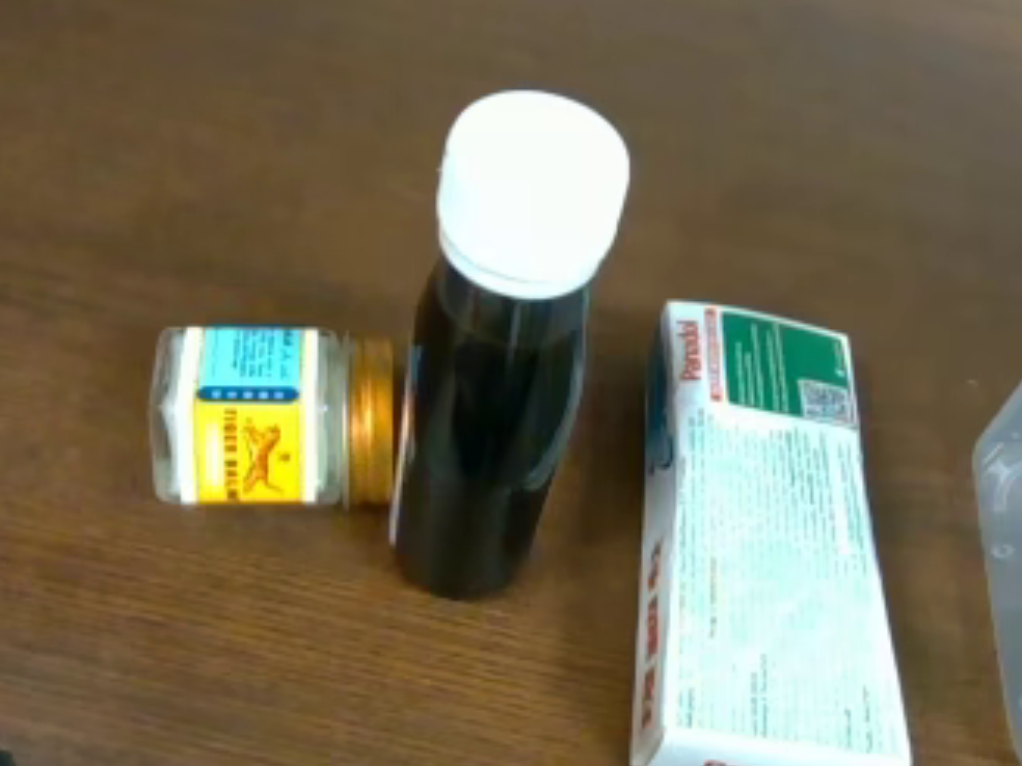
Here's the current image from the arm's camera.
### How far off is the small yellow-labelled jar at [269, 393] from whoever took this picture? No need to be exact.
~21 centimeters

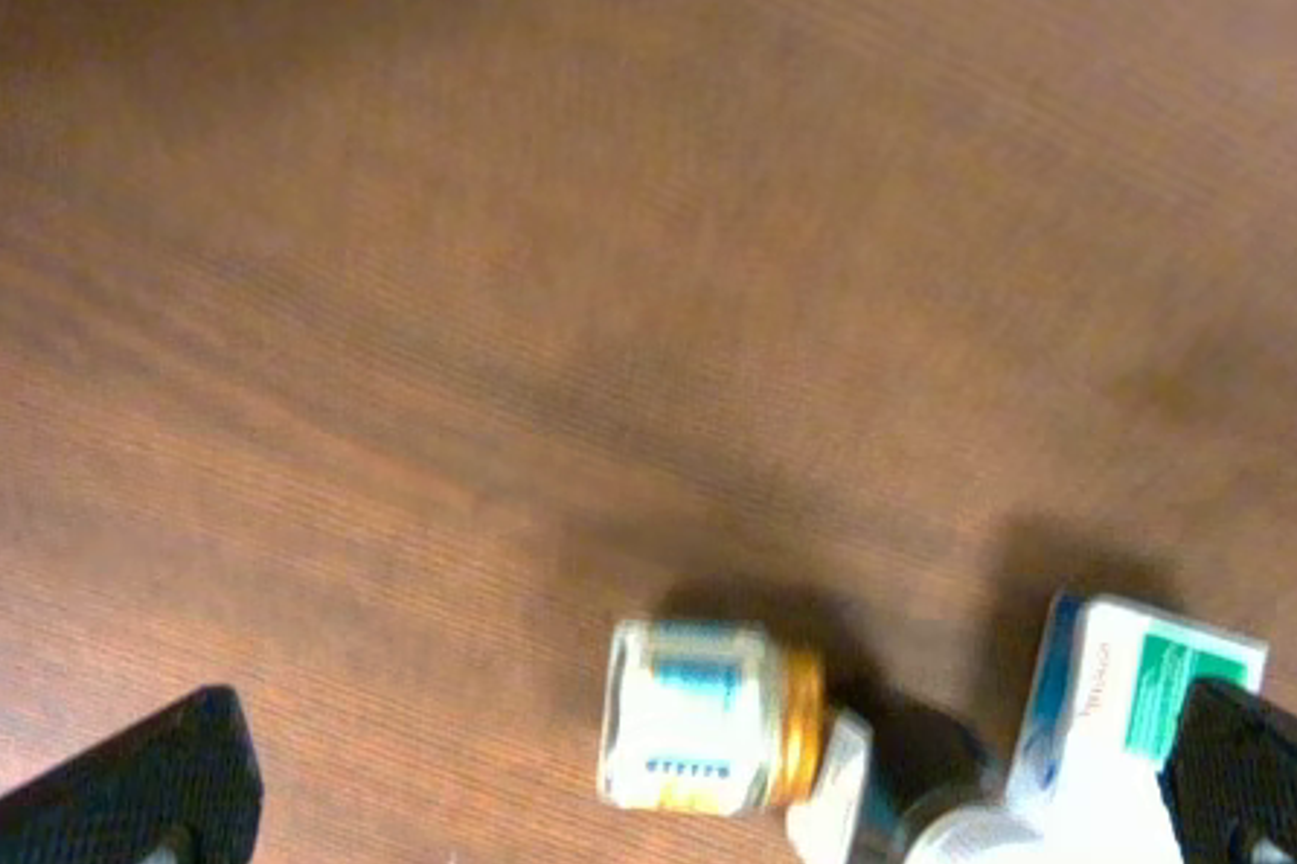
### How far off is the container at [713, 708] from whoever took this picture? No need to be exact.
~22 centimeters

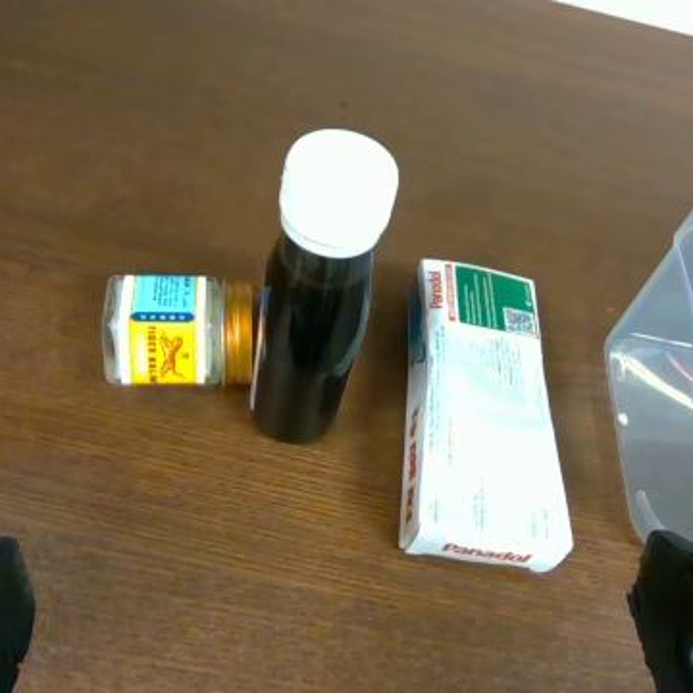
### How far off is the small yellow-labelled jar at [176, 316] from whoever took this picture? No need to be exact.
~21 centimeters

